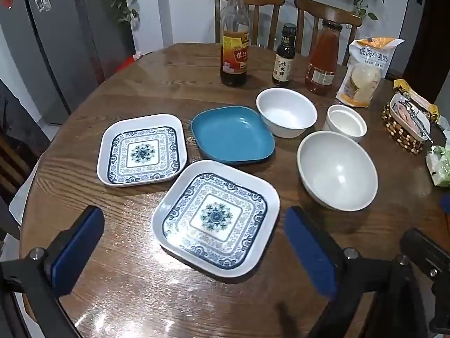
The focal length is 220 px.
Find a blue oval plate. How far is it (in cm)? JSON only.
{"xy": [231, 136], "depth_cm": 37.8}
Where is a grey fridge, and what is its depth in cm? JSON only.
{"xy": [66, 39], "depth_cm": 96.9}
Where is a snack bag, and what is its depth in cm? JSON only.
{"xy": [369, 55], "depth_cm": 34.5}
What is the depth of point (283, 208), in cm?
28.5
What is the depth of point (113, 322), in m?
0.184
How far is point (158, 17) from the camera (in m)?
1.223
